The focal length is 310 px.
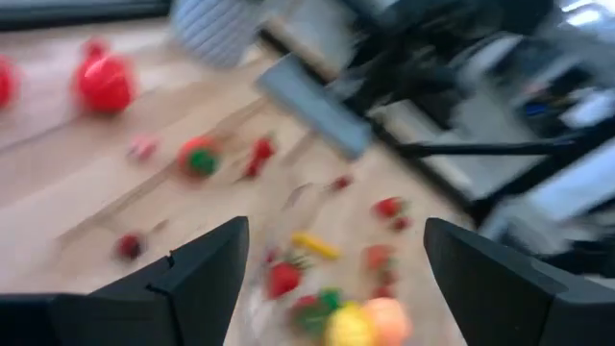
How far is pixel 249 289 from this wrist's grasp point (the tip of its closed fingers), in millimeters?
241

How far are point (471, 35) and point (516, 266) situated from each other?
15.44 inches

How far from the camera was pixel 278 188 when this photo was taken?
17.03 inches

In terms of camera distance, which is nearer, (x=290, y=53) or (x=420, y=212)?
(x=420, y=212)

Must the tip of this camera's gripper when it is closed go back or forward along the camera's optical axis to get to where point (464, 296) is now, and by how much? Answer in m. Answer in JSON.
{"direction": "back", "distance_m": 0.025}

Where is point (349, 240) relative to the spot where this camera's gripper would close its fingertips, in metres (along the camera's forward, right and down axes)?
(0.337, 0.046, 0.073)

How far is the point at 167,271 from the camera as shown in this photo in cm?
6.7

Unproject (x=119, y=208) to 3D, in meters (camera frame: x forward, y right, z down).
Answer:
(0.298, -0.184, 0.031)

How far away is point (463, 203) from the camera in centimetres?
70.6

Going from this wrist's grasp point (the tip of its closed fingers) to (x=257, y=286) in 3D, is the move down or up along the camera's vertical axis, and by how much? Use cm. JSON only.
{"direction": "down", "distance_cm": 9.6}

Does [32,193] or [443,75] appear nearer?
[32,193]

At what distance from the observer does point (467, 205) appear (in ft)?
2.320

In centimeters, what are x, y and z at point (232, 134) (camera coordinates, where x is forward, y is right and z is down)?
(45.1, -11.3, -6.1)

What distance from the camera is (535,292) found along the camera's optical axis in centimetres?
6.1

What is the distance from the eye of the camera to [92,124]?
1.105 feet

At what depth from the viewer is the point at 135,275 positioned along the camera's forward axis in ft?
0.213

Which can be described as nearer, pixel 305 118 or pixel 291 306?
pixel 291 306

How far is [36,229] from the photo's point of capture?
0.822ft

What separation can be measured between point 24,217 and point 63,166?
60 millimetres

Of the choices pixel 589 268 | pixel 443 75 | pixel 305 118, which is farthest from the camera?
pixel 589 268

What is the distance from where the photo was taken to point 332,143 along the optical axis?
0.583 metres

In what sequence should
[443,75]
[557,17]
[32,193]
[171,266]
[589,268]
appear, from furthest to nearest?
[589,268] → [443,75] → [557,17] → [32,193] → [171,266]

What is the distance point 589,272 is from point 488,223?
24.1cm

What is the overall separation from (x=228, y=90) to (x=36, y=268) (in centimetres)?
35.5

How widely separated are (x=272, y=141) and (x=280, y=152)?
0.041 meters

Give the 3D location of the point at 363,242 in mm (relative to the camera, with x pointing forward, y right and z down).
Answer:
(461, 79, 98)

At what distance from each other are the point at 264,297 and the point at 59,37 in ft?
1.331
